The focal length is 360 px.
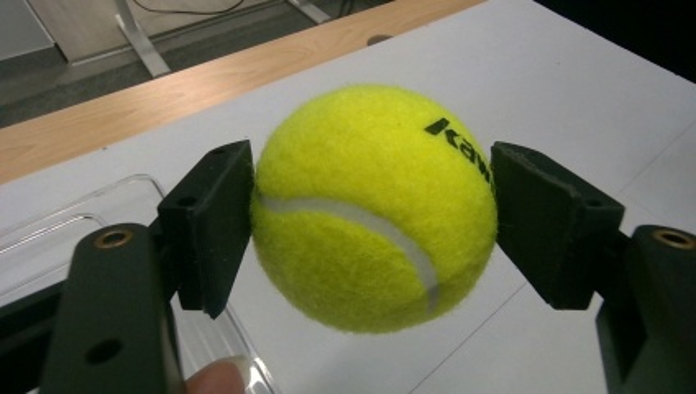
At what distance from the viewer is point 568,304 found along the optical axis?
0.08 metres

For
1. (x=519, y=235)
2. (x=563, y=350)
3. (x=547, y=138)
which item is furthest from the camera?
(x=547, y=138)

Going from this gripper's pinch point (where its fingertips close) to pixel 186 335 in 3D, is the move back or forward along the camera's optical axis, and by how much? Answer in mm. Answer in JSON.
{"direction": "forward", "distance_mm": 112}

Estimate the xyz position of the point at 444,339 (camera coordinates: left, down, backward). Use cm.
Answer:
(-6.3, 9.3, -23.3)

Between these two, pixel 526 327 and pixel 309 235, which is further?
pixel 526 327

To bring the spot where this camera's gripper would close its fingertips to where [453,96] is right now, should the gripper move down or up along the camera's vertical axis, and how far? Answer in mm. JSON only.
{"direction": "up", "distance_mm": 105}

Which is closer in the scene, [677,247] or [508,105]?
[677,247]

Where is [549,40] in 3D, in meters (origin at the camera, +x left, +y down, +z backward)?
(-0.272, -0.213, -0.479)

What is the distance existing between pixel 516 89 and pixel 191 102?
0.36 m

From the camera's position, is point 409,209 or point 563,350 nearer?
point 409,209

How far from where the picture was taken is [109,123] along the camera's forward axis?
348 millimetres

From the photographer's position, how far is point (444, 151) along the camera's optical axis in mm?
68

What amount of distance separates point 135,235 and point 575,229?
0.295ft

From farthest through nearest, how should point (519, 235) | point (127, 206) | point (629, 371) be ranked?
point (127, 206), point (519, 235), point (629, 371)

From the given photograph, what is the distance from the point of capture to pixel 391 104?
0.07m

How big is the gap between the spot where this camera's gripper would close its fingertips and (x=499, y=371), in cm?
18.7

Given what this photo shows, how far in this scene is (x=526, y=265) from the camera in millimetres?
88

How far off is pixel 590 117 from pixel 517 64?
10.6cm

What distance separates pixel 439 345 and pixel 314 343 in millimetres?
80

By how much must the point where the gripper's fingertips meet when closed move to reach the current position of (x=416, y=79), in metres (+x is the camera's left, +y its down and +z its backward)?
(-0.071, -0.127, -0.289)

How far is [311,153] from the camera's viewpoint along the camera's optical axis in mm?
68

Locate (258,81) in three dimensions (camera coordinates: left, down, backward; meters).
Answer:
(0.102, -0.132, -0.406)

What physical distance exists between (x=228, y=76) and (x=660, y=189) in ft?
1.50

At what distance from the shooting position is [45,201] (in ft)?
0.88

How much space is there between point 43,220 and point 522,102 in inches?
17.84

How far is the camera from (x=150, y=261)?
0.214ft

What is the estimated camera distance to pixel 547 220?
0.08 m
